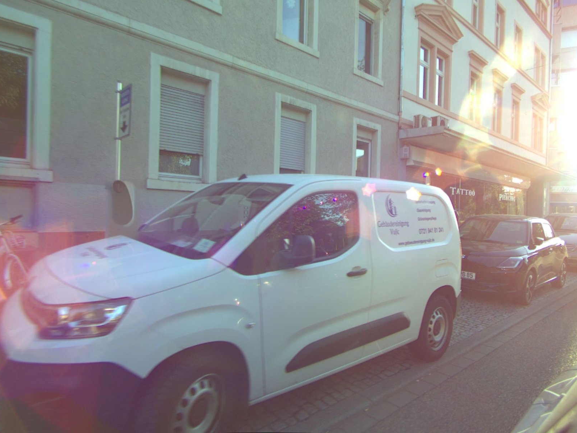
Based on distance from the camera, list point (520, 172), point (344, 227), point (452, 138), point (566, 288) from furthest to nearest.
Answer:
point (520, 172) > point (452, 138) > point (566, 288) > point (344, 227)

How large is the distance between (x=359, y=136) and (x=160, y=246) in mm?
9040

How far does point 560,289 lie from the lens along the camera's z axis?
7.68 meters

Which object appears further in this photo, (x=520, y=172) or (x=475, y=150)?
(x=520, y=172)

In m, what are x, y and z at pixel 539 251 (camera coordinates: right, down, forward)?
(4.47, 0.60, 6.68)

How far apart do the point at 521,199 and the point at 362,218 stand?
68.9ft

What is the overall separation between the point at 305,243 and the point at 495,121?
1764cm

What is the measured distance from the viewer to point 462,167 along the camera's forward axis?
14577 millimetres

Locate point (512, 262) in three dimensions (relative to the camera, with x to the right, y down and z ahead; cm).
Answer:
(381, 75, 634)

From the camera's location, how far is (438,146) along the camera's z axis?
13.2 metres

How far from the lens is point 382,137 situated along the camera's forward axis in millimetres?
11124

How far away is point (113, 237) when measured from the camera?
284 cm

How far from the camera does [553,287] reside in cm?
775

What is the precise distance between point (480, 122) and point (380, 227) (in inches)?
615

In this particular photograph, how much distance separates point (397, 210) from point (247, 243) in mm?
1705

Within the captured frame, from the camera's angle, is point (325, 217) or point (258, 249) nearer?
point (325, 217)

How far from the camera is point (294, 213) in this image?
2.57 metres

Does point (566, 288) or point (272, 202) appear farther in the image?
point (566, 288)

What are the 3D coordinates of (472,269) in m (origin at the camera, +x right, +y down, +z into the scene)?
(3.18, 0.89, 6.43)

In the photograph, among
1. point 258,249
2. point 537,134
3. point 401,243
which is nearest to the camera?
point 401,243

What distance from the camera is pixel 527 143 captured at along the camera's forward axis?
2057cm

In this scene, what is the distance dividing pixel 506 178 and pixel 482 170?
321 cm

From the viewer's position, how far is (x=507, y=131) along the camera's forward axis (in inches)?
729
